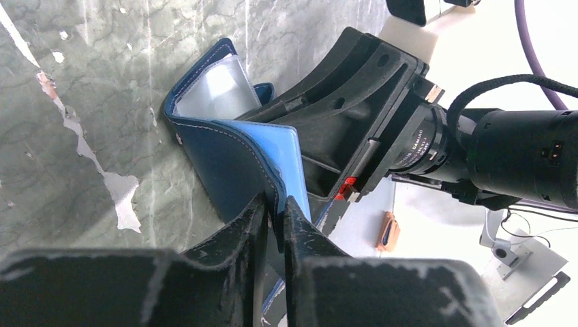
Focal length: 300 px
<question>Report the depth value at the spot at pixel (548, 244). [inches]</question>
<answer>28.6</answer>
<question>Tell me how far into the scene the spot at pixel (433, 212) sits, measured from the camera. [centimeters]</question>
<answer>101.4</answer>
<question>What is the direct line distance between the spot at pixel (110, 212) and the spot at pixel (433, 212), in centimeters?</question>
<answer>106.0</answer>
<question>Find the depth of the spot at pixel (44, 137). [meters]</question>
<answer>0.116</answer>
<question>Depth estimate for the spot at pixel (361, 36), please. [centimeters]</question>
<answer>18.4</answer>
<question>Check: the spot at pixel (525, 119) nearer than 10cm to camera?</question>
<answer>no</answer>
